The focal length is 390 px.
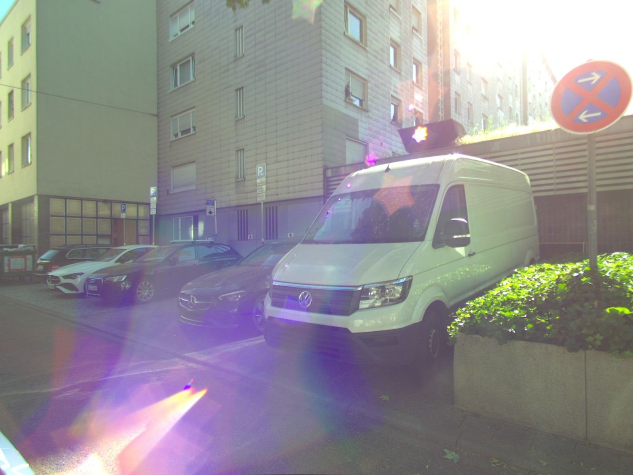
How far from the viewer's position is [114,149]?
20.6 m

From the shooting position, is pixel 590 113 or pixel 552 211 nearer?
pixel 590 113

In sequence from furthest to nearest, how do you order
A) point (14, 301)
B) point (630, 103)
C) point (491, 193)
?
point (14, 301)
point (491, 193)
point (630, 103)

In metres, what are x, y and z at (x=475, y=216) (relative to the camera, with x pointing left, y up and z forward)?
(-2.08, 0.27, 5.26)

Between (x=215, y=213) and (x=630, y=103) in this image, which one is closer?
(x=630, y=103)

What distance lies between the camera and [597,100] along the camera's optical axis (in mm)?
3455

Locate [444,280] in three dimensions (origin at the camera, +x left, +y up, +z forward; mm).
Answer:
(-1371, -448, 4313)

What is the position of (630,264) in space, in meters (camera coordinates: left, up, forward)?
(-3.52, -0.29, 4.58)

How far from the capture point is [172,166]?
70.1 ft

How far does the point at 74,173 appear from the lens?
1900 centimetres

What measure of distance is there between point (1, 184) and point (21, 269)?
10.3m

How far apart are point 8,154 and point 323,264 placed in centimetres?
2395

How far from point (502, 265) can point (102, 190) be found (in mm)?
19674

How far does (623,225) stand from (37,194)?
2200cm

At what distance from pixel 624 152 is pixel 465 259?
754cm

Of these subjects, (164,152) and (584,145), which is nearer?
(584,145)

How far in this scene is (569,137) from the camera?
10.2m

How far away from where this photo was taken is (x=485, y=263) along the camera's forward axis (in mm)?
5463

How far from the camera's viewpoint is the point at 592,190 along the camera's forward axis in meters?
9.97

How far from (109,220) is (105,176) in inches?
89.4

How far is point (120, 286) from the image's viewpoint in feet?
30.1

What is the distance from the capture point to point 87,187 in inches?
765

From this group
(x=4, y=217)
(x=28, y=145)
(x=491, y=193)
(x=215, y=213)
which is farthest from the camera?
(x=4, y=217)
